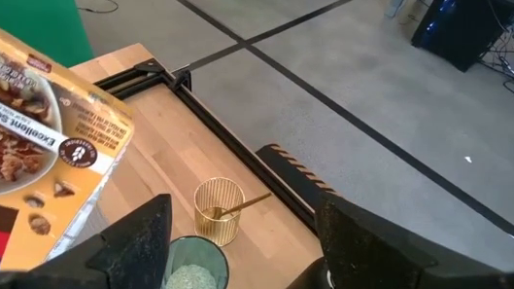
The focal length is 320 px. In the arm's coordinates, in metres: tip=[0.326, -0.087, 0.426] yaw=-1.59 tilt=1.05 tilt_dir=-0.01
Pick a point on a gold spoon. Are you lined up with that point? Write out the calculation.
Gold spoon: at (236, 208)
Where the gripper would land, going straight down: below the picture
Gap right in the picture ~ 0.024 m
Gap up in the picture ~ 0.200 m
Picture right, in the arm's axes = (cos(yaw), sin(yaw)) = (cos(-1.59), sin(-1.59)) = (-0.019, -1.000)
Picture up, in the arm's axes = (-sin(yaw), cos(yaw)) = (1.000, -0.019)
Move = gap right * picture right + gap up * picture up = 0.024 * (-0.019, -1.000) + 0.200 * (1.000, -0.019) = (0.200, -0.028) m
New position = tip + move = (0.326, -0.087) + (0.200, -0.028) = (0.526, -0.115) m
Length of the move = sqrt(0.200**2 + (-0.028)**2) = 0.202 m
Lined up (within 0.02 m)? 0.202 >= 0.02, so no
